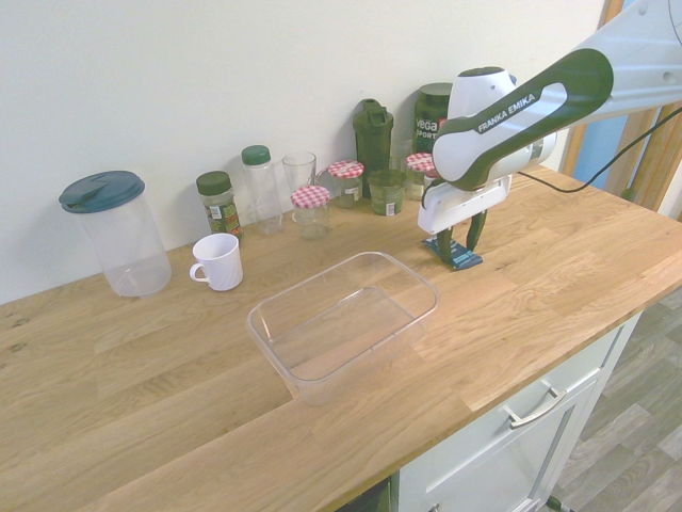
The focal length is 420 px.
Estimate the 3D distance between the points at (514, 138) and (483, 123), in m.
0.045
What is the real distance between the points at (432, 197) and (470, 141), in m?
0.177
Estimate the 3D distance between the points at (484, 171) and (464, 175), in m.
0.027
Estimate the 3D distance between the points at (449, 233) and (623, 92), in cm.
39.2
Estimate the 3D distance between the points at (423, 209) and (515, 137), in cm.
25.1
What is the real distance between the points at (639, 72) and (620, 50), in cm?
2.6
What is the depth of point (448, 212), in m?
0.715
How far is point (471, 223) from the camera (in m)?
0.810
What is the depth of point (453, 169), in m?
0.551
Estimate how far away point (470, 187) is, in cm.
55.8
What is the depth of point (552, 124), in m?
0.431
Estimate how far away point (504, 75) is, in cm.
59.8
